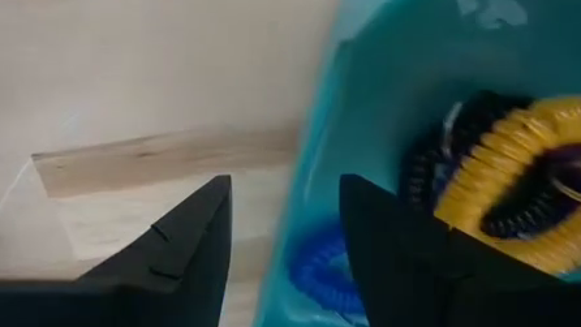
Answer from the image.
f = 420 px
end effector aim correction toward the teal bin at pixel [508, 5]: Right 5.3 cm, up 4.6 cm.
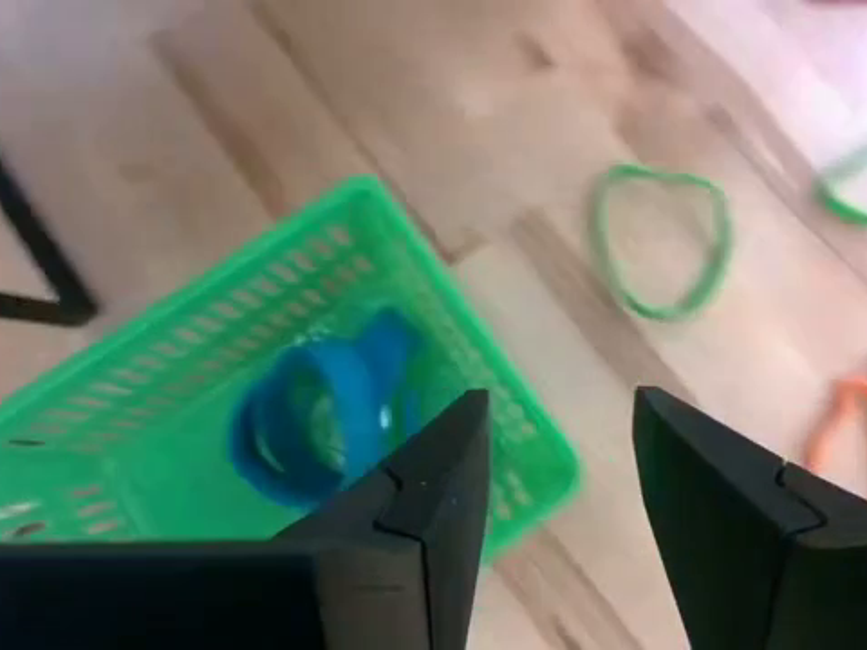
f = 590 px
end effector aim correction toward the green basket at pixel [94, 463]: Left 16.0 cm, down 6.2 cm.
